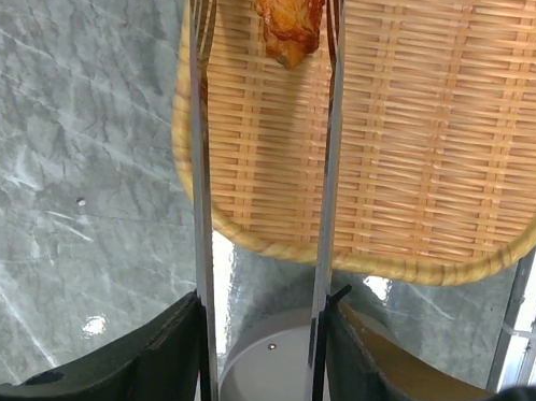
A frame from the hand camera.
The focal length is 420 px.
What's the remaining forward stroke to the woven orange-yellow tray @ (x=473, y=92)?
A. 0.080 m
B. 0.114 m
B. 0.114 m
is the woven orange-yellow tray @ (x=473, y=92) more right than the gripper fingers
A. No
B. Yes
B. Yes
